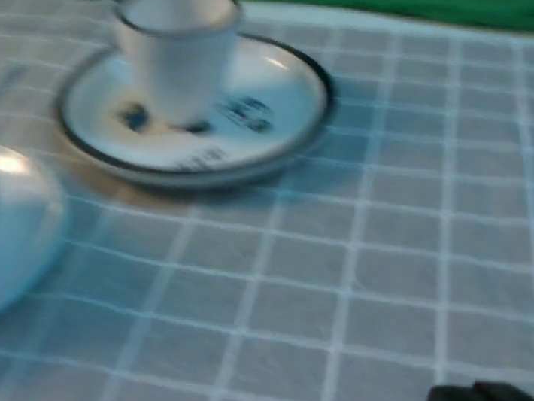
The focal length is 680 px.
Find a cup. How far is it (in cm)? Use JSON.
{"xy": [188, 41], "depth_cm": 40.4}
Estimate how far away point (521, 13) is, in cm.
58.1
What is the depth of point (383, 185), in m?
0.425
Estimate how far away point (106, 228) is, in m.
0.396
